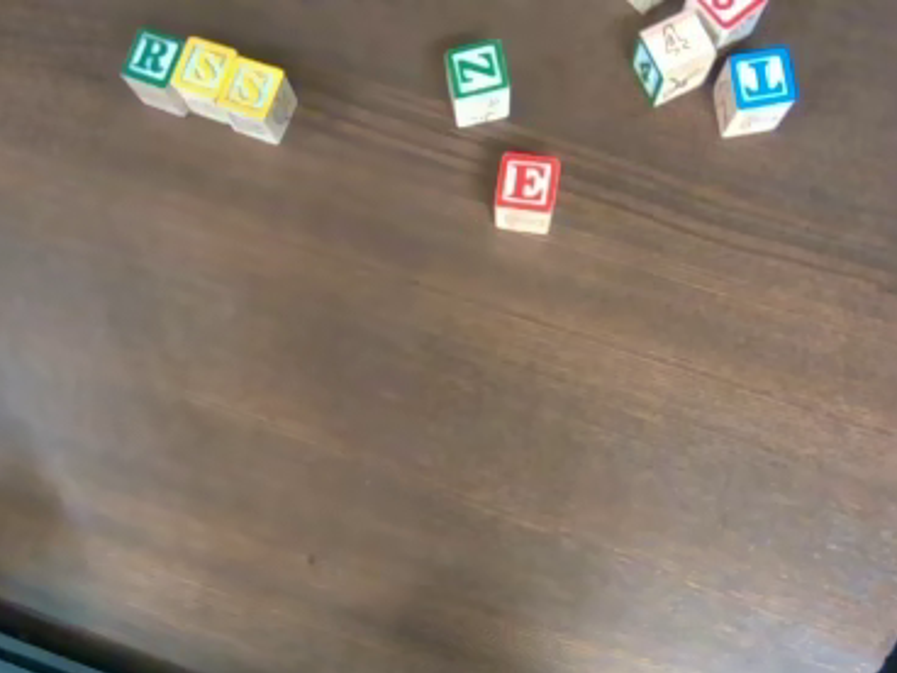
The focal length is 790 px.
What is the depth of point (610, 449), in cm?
42.4
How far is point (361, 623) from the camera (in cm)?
42.7
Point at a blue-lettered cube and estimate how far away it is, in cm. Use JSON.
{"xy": [756, 86], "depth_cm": 40.7}
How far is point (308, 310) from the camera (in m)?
0.449
